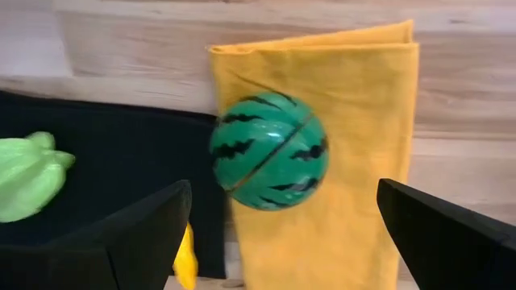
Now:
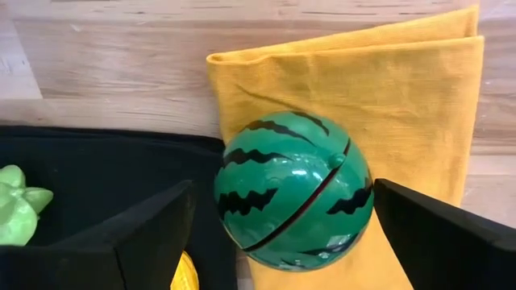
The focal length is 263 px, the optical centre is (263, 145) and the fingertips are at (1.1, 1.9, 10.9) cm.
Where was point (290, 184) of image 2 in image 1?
[265, 137]
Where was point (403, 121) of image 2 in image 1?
[358, 105]
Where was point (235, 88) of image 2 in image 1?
[229, 73]
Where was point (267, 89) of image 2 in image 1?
[253, 74]
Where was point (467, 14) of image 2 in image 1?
[404, 26]
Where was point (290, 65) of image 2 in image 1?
[271, 57]
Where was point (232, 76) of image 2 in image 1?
[227, 63]
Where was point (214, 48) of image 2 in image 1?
[215, 42]
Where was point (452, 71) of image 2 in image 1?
[395, 68]
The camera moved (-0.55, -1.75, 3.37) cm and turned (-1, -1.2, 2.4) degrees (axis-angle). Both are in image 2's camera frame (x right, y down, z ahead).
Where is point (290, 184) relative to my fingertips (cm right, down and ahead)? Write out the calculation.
Match in image 1: (265, 137)
Lens distortion: small
With the camera's turn undone = (265, 137) rotated by (1, 1.2, -2.4) degrees = (270, 132)
Parallax in y = 132 − 184 = -52 px
Pixels from centre = 132 − 145 = -13 px
Depth = (focal length × move down − pixels from centre × move ahead) / parallax = (263 × (-1.75) − (-13) × 3.37) / (-52) = (-460.25 − (-43.81)) / (-52) = -416.44 / (-52) = 8.0 cm
Right of the camera = (x − centre x) × depth / focal length = (290 − 263) × 8.0 / 263 = 0.8 cm
Down from the camera = (y − centre y) × depth / focal length = (184 − 145) × 8.0 / 263 = 1.2 cm
Offset = (right, down, depth) − fingertips = (0.8, 1.2, 8.0) − (1.1, 1.9, 10.9) = (-0.3, -0.7, -2.9) cm
Between the fingers? maybe
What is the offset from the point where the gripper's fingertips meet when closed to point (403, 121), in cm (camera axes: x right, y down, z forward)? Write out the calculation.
Match in image 1: (358, 105)
Lens distortion: small
With the camera's turn undone = (358, 105) rotated by (1, 1.2, -2.4) degrees = (363, 96)
Parallax in x = 363 − 403 = -40 px
Pixels from centre = 363 − 263 = 100 px
Depth = (focal length × move right − pixels from centre × move ahead) / parallax = (263 × (-0.55) − 100 × 3.37) / (-40) = (-144.65 − 337) / (-40) = -481.65 / (-40) = 12.0 cm
Right of the camera = (x − centre x) × depth / focal length = (403 − 263) × 12.0 / 263 = 6.4 cm
Down from the camera = (y − centre y) × depth / focal length = (121 − 145) × 12.0 / 263 = -1.1 cm
Offset = (right, down, depth) − fingertips = (6.4, -1.1, 12.0) − (1.1, 1.9, 10.9) = (5.3, -3.0, 1.1) cm
Between the fingers? no
